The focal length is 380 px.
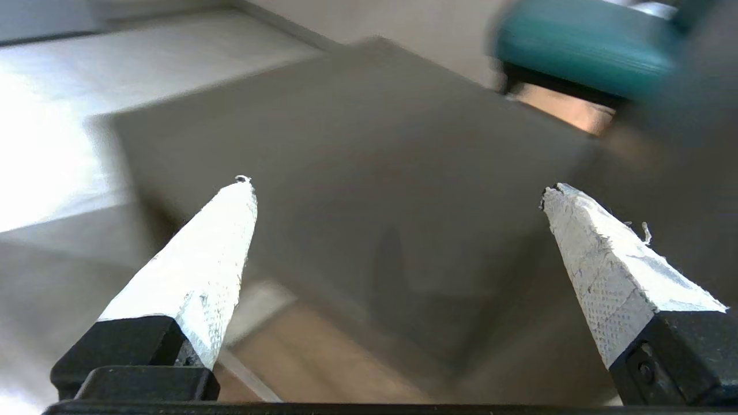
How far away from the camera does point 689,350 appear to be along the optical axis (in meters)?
0.07

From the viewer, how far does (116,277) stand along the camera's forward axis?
0.85 m

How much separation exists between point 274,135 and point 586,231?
31.1 centimetres

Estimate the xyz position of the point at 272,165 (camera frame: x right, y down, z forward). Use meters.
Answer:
(-0.086, -0.042, 0.332)

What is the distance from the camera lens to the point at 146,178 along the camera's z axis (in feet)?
1.00

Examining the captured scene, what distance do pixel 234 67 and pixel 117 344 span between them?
192.8 cm

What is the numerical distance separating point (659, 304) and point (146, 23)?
237.3cm

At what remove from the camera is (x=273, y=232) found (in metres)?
0.28

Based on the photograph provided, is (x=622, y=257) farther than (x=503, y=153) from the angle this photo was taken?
No

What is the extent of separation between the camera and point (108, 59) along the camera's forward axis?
1.65 meters

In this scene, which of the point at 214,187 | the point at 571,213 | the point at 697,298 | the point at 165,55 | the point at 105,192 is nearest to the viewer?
the point at 697,298

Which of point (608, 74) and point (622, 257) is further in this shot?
point (608, 74)

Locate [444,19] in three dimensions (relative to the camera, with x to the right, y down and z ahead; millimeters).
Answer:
(287, -733, 1412)

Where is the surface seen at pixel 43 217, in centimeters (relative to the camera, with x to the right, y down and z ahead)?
(-84.0, 1.3, 95.0)

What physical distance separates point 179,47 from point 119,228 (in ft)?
4.22

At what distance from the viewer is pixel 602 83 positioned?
0.62m

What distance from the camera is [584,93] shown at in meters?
0.65

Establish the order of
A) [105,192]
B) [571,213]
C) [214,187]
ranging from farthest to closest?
[105,192] > [214,187] > [571,213]

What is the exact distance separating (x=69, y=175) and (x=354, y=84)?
1.05 m

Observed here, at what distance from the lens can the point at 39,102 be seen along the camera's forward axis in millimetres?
1323

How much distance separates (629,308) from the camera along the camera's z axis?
83 mm

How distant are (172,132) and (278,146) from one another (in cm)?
9.9

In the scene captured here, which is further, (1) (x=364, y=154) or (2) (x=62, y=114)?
(2) (x=62, y=114)
